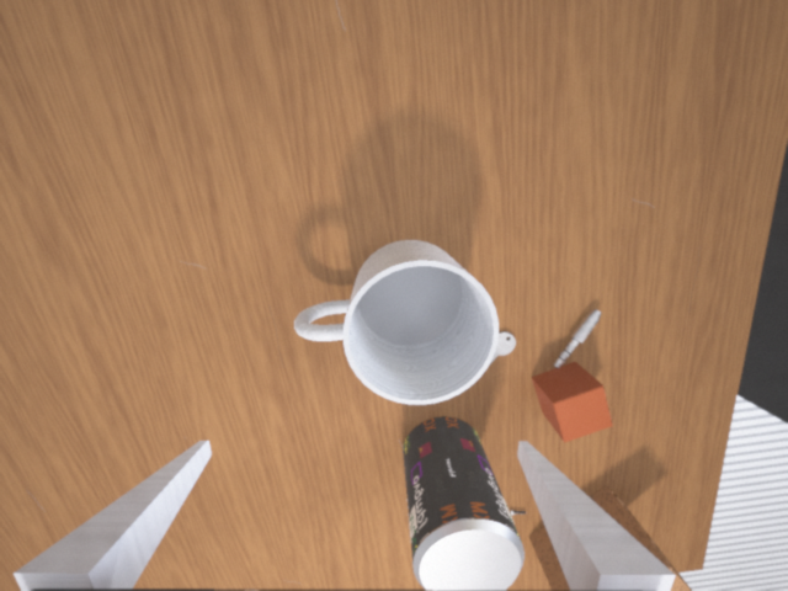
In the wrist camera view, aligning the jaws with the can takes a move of 5 cm right and 11 cm down.
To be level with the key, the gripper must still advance 17 cm.
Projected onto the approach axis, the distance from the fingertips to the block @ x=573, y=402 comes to 13 cm.
